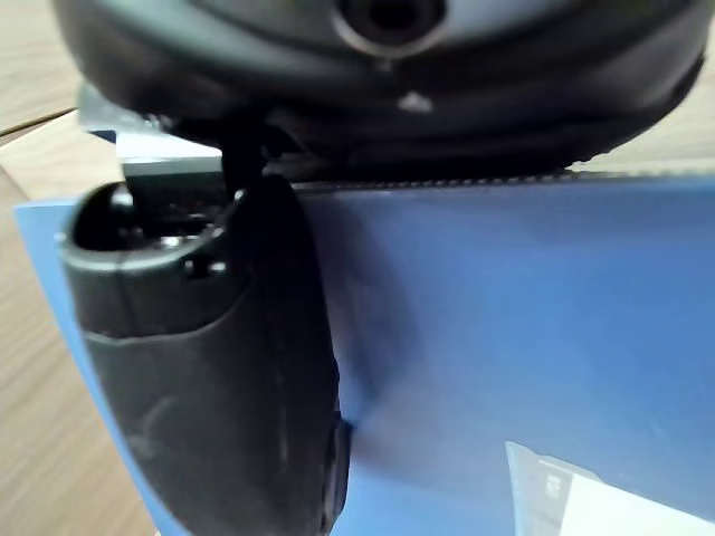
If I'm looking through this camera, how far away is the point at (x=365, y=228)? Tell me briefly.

70 mm from the camera.

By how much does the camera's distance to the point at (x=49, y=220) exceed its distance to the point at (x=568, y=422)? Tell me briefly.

Close to 23 mm.

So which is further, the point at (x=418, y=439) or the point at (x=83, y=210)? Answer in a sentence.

That would be the point at (x=418, y=439).

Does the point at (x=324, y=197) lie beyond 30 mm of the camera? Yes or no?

yes

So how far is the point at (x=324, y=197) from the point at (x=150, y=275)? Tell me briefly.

~36 mm

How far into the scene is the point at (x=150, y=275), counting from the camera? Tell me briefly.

Close to 45 mm.

